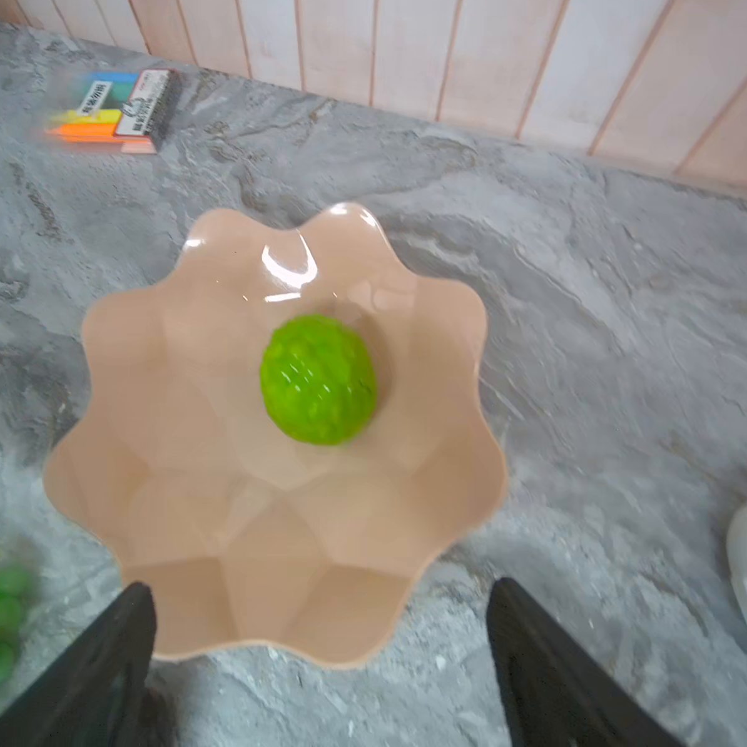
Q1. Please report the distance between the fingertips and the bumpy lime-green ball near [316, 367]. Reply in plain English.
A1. About 14.6 centimeters.

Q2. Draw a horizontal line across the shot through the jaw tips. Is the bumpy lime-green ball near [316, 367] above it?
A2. Yes.

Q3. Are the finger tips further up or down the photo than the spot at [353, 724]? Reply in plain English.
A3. The finger tips are further up in the photo.

